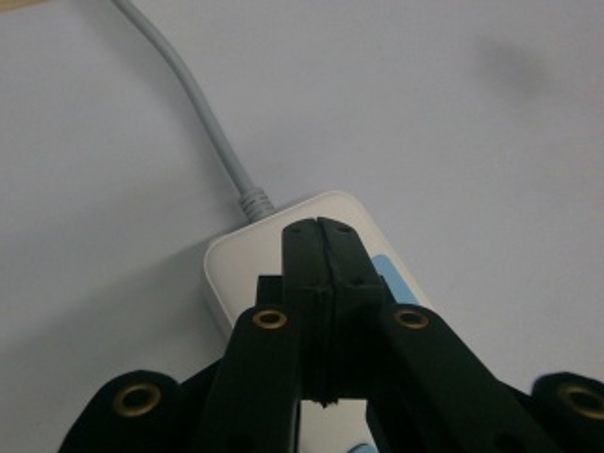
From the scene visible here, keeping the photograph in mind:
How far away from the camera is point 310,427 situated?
12.7 cm

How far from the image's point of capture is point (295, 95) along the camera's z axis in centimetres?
22.7

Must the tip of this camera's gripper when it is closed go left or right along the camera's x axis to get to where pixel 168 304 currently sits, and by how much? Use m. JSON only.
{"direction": "left", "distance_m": 0.057}

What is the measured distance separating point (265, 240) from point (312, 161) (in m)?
0.072

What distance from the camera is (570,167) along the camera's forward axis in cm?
25.2

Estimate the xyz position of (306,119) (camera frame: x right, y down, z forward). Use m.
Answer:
(0.002, -0.057, 0.221)

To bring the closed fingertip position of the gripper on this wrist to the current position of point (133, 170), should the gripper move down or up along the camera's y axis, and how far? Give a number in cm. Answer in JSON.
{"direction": "up", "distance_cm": 3.3}

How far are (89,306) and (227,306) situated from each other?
6.0 cm

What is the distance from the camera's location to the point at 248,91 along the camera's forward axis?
0.221 metres

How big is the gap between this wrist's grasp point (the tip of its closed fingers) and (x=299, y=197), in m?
0.088

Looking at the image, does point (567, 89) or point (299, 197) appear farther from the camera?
point (567, 89)

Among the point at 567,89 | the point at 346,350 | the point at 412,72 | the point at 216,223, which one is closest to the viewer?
the point at 346,350

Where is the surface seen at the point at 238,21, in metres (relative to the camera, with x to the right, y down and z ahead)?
(-0.038, -0.122, 0.242)

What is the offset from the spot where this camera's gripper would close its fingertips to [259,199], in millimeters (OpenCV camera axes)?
(-21, -19, 57)

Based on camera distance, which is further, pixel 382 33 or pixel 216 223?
pixel 382 33

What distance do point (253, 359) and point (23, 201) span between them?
15.5 centimetres

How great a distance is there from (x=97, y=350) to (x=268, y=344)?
0.371 ft

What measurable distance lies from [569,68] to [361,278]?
0.299 metres

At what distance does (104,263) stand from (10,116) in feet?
0.288

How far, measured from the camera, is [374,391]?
76mm

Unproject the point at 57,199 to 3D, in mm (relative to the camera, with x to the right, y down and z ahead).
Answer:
(-106, -12, 170)

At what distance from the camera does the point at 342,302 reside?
0.079 m

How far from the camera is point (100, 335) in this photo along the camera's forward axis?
0.498ft

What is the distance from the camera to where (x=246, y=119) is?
0.212 metres

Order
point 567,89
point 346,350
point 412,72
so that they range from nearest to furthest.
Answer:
point 346,350 < point 412,72 < point 567,89

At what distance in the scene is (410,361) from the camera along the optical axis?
6.4cm

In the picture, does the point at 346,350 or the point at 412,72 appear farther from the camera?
the point at 412,72
